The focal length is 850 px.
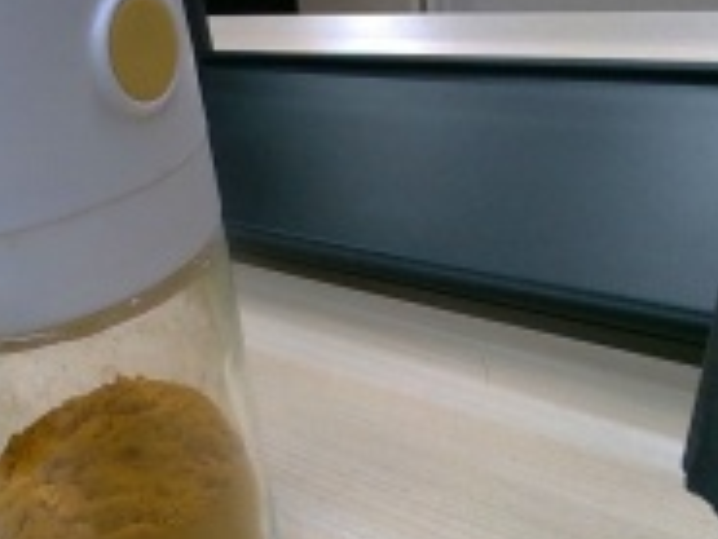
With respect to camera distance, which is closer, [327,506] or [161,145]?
[161,145]

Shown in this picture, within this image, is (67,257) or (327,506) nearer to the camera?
(67,257)

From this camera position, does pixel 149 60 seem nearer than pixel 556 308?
Yes

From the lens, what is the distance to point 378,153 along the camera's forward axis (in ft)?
1.201

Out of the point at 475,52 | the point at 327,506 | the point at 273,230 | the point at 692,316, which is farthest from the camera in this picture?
the point at 475,52

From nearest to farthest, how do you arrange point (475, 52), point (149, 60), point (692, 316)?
point (149, 60) < point (692, 316) < point (475, 52)

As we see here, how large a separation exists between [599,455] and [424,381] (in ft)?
0.148

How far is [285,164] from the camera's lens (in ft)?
1.198

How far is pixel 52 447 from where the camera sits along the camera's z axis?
0.386 ft

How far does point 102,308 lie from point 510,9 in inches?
68.91

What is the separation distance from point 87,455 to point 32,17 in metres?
0.063

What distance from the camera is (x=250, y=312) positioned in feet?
0.850

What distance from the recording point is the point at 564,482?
0.614ft

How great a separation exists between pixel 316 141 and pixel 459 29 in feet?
0.752

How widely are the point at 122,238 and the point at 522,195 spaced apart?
0.223 metres

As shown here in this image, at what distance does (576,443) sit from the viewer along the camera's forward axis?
0.647 feet

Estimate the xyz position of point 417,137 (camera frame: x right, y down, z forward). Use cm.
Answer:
(2.4, -5.8, 37.7)

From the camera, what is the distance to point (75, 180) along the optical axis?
10.2 centimetres

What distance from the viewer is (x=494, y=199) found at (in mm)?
312

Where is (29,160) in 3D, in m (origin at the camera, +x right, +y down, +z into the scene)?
(-0.040, -0.013, 0.098)

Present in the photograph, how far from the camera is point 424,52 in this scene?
0.525 metres

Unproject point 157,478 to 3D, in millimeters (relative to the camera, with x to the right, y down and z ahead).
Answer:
(-31, 32, 127)

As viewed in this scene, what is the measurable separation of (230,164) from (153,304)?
0.872 ft
